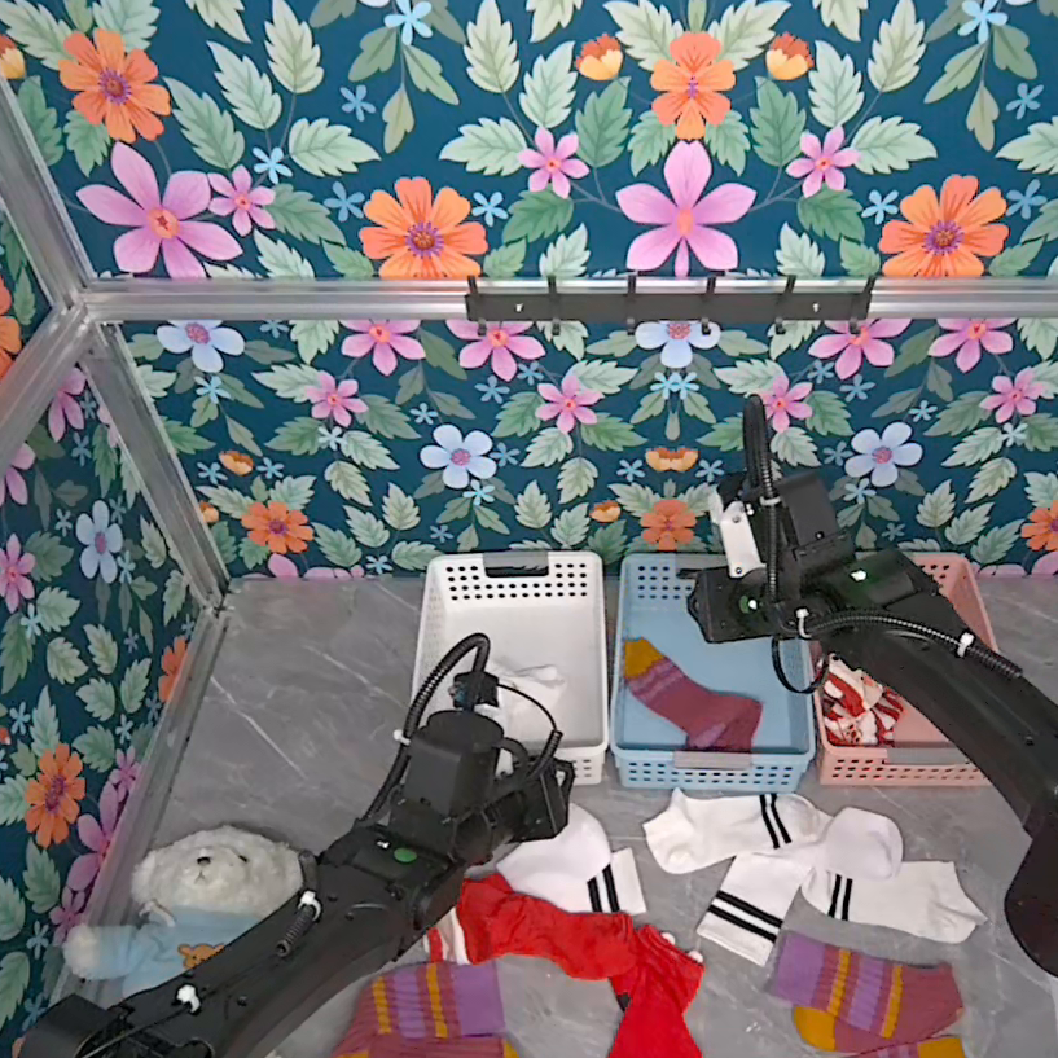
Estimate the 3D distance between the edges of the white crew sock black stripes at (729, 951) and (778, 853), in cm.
11.1
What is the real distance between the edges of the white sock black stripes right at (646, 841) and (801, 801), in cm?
16.8
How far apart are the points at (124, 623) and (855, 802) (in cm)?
84.3
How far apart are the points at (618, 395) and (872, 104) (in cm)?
37.1
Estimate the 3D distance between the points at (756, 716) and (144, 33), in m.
0.849
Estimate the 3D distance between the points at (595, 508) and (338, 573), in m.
0.355
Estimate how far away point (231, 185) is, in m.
0.874
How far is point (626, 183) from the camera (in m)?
0.872
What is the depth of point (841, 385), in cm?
105.2
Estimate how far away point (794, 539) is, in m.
0.712
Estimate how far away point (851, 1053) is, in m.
0.857
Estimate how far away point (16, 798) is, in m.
0.893
